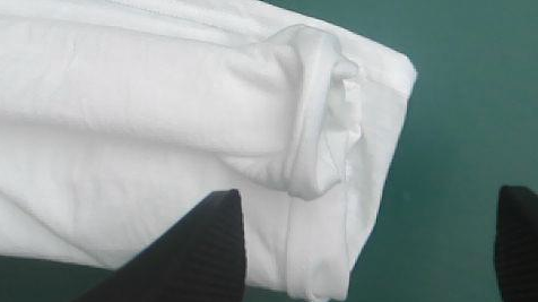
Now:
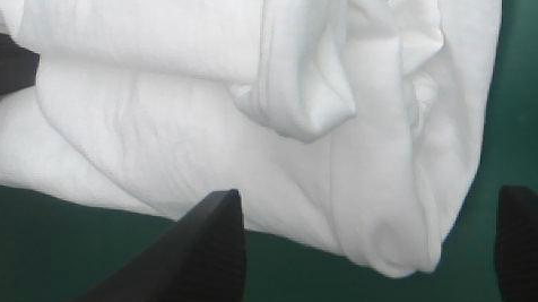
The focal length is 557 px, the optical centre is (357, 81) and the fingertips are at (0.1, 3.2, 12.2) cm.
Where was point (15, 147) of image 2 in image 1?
out of view
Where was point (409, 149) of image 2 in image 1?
[344, 209]
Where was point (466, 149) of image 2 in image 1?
[366, 213]
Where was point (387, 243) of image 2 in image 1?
[319, 279]
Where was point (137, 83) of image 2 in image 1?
[98, 148]
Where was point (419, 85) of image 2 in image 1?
[347, 165]
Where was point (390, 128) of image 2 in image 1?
[335, 194]
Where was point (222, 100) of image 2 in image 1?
[202, 166]
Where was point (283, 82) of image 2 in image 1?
[307, 159]
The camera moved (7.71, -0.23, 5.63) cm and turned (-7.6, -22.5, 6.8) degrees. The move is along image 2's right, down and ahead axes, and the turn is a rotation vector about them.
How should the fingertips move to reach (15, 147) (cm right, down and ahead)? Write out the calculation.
In image 1: out of view, so can't triangulate
Depth ≈ 25.0 cm
Right of the camera ≈ -15.2 cm
Down from the camera ≈ 2.9 cm
Offset = (right, down, depth) − fingertips = (-15.2, 2.9, 25.0) − (0.1, 3.2, 12.2) = (-15.3, -0.3, 12.8) cm
Would the fingertips close on that exact spot? no
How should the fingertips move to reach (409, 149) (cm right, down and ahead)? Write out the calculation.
In image 1: (344, 209)
Lens distortion: small
Without the rotation = (344, 209) rotated by (7.6, 22.5, -6.8) degrees = (582, 126)
Shift in x = 582 − 409 = 173 px
Pixels from centre = 582 − 357 = 225 px
Depth = (focal length × move right − pixels from centre × move ahead) ÷ shift = (557 × 7.71 − 225 × 5.63) ÷ 173 = (4294.47 − 1266.75) ÷ 173 = 3027.72 ÷ 173 = 17.5 cm
Right of the camera = (x − centre x) × depth ÷ focal length = (409 − 357) × 17.5 ÷ 557 = 1.6 cm
Down from the camera = (y − centre y) × depth ÷ focal length = (149 − 81) × 17.5 ÷ 557 = 2.1 cm
Offset = (right, down, depth) − fingertips = (1.6, 2.1, 17.5) − (0.1, 3.2, 12.2) = (1.5, -1.1, 5.3) cm
Would the fingertips close on that exact spot? no
